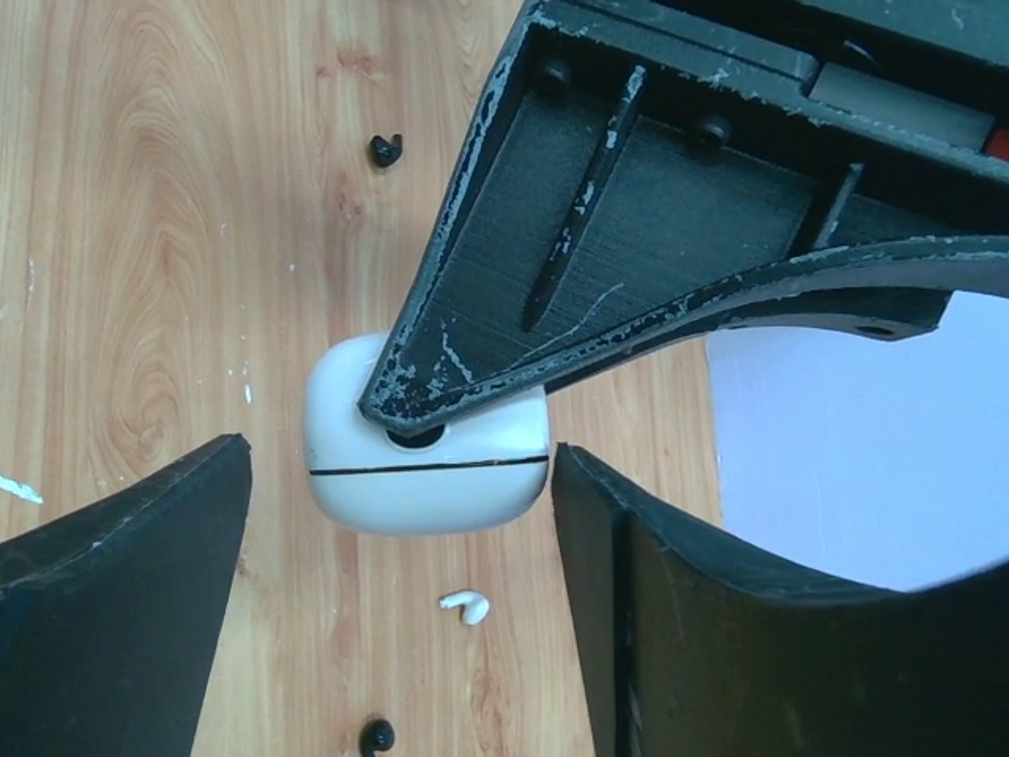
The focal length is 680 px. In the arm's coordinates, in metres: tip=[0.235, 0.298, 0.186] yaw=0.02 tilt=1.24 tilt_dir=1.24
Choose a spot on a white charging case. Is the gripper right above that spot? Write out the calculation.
White charging case: pixel (457, 484)
Spot straight below the gripper: (398, 456)
Error right in the image ≈ 0.001 m
Error up in the image ≈ -0.007 m
Image right, in the arm's axes = (cos(yaw), sin(yaw)) = (cos(0.02), sin(0.02)) = (1.000, 0.020)
Image up, in the arm's axes = (-sin(yaw), cos(yaw)) = (-0.020, 1.000)
Move = error right * image right + error up * image up = 0.001 * (1.000, 0.020) + (-0.007) * (-0.020, 1.000) = (0.001, -0.007) m
Target = tip + move = (0.235, 0.298) + (0.001, -0.007) = (0.236, 0.291) m
Distance to move = sqrt(0.001^2 + (-0.007)^2) = 0.007 m
Lined up (within 0.02 m)? 0.007 < 0.02, so yes
